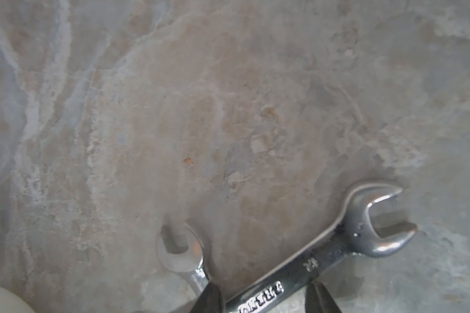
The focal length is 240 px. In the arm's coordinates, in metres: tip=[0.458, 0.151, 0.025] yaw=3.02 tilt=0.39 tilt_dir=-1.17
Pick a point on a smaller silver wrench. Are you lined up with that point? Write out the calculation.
Smaller silver wrench: pixel (193, 264)
Going straight down, the gripper lands at: (267, 287)
Offset right in the picture ≈ -0.034 m
Offset up in the picture ≈ 0.002 m
Picture right, in the arm's axes = (cos(yaw), sin(yaw)) = (cos(3.02), sin(3.02)) = (-0.993, 0.121)
Picture up, in the arm's axes = (-sin(yaw), cos(yaw)) = (-0.121, -0.993)
Move = offset right × picture right + offset up × picture up = -0.034 × (-0.993, 0.121) + 0.002 × (-0.121, -0.993) = (0.034, -0.006) m
Target = tip + move = (0.458, 0.151) + (0.034, -0.006) = (0.492, 0.145) m
Distance to move = √(0.034² + (-0.006)²) = 0.035 m
Lined up (within 0.02 m)? 0.035 ≥ 0.02, so no
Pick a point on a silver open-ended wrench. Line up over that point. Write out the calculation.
Silver open-ended wrench: pixel (316, 264)
Going straight down, the gripper lands at: (267, 287)
Offset right in the picture ≈ 0.019 m
Offset up in the picture ≈ 0.010 m
Picture right, in the arm's axes = (cos(yaw), sin(yaw)) = (cos(3.02), sin(3.02)) = (-0.993, 0.121)
Picture up, in the arm's axes = (-sin(yaw), cos(yaw)) = (-0.121, -0.993)
Move = offset right × picture right + offset up × picture up = 0.019 × (-0.993, 0.121) + 0.010 × (-0.121, -0.993) = (-0.020, -0.008) m
Target = tip + move = (0.458, 0.151) + (-0.020, -0.008) = (0.438, 0.143) m
Distance to move = √((-0.020)² + (-0.008)²) = 0.022 m
Lined up before moving (within 0.02 m)? 0.022 ≥ 0.02, so no
